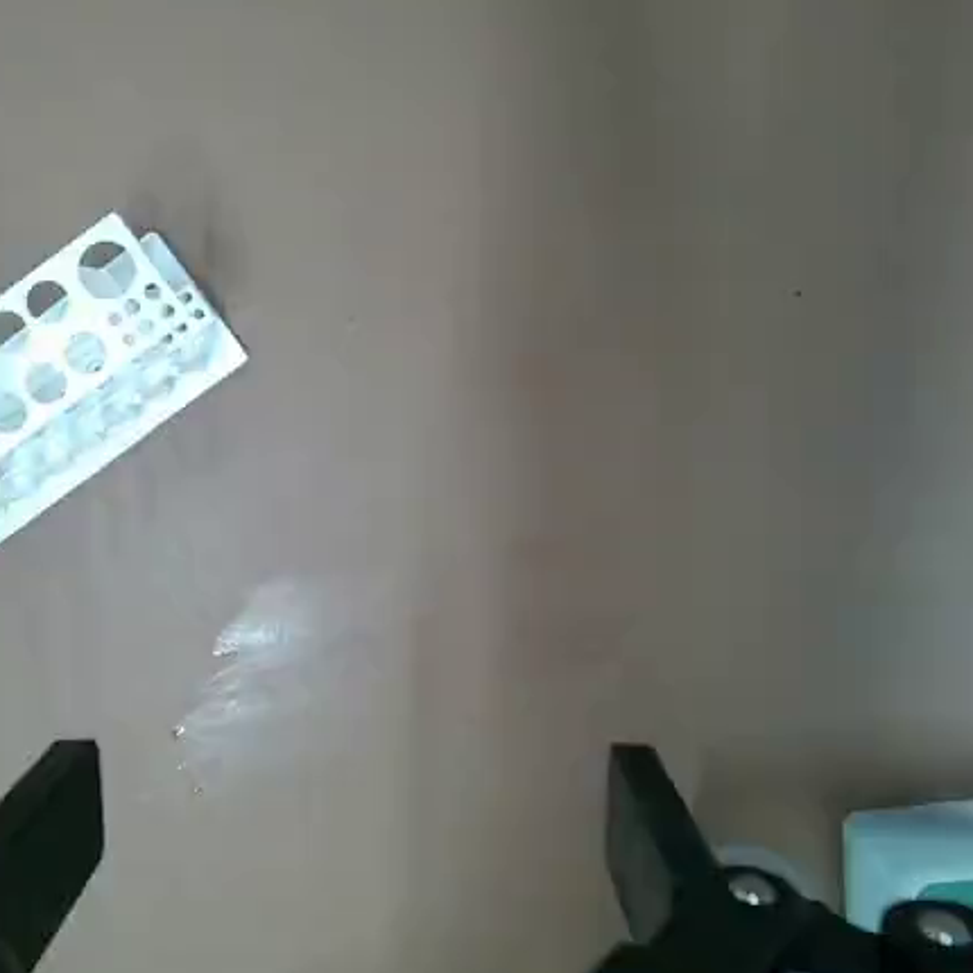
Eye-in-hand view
Is the white perforated plastic rack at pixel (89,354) within a radius of 0.9 m around the gripper fingertips? (Y/N) Y
